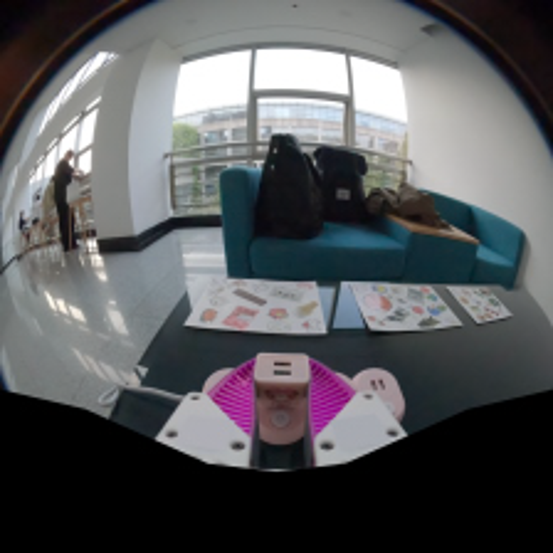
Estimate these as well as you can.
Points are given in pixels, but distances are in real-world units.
Between the point at (344, 176) and the point at (272, 117), what's the distance? Roughly is fine. 198 cm
Is the point at (285, 112) farther from the camera than the point at (223, 183)? Yes or no? yes
Quick one: depth of the point at (344, 176)? Roughly is fine. 101 cm
Check the photo: how much farther is the point at (262, 92) than the point at (332, 262)? Roughly is fine. 129 cm
Would the point at (216, 314) be farther from the viewpoint than the point at (272, 117)? Yes or no? no
